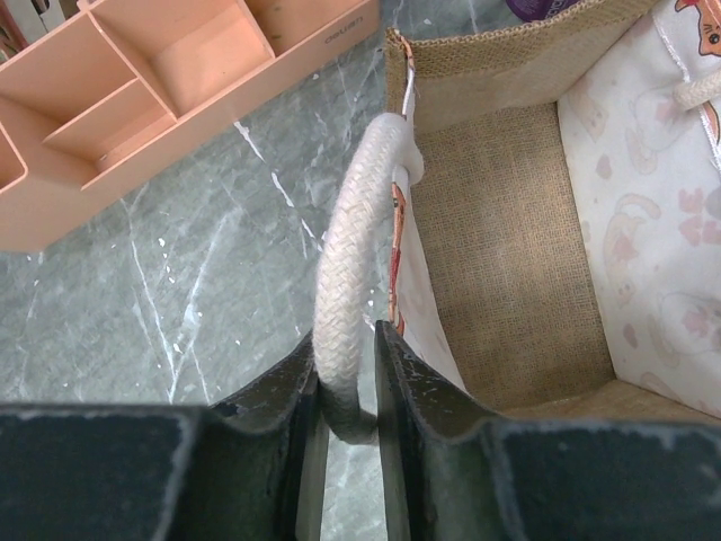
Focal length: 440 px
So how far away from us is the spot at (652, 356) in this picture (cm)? I'd say 25.2 centimetres.
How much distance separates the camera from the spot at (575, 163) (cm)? 30.6 centimetres.
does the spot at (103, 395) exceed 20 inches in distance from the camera No
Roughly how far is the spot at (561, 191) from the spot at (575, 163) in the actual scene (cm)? 2.1 centimetres
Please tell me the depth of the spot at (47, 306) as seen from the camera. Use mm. The depth is 345 millimetres.
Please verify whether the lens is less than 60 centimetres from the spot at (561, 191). Yes
